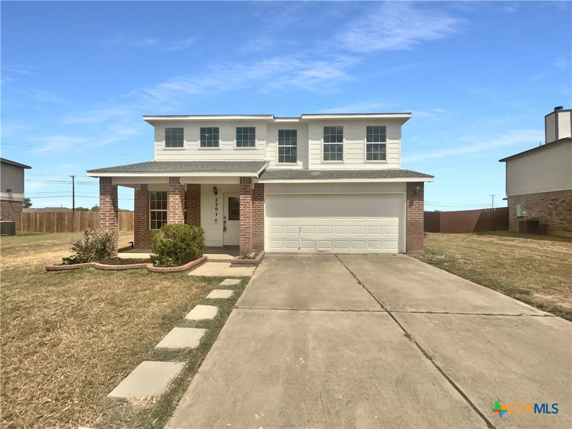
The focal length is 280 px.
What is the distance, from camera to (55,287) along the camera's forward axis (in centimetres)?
655

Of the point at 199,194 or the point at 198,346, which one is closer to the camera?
the point at 198,346

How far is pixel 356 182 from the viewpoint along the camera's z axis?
36.2 feet

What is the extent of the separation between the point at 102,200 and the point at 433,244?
1558 centimetres

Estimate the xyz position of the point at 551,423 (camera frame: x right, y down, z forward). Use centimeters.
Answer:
(231, 181, 246)

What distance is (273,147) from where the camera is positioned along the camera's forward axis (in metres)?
13.3

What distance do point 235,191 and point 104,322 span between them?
27.4 ft

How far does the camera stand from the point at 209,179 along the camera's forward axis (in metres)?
10.4

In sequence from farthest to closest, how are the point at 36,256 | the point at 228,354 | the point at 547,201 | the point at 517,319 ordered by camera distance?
the point at 547,201 → the point at 36,256 → the point at 517,319 → the point at 228,354

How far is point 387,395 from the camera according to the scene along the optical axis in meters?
2.76

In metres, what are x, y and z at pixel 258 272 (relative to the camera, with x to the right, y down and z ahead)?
(-0.77, 1.65, 7.99)

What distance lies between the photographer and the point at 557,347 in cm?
375

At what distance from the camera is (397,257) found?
10.5m

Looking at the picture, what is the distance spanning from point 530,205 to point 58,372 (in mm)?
26755

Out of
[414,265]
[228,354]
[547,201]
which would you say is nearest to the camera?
[228,354]

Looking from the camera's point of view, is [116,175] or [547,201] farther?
[547,201]

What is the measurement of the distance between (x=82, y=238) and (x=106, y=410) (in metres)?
7.98

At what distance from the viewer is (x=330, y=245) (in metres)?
11.4

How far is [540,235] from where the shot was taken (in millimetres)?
18812

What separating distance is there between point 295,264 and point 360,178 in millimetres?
4279

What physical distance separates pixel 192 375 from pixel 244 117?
1155cm

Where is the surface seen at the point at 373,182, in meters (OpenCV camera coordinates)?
(3.46, -1.25, 11.18)

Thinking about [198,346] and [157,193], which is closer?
[198,346]
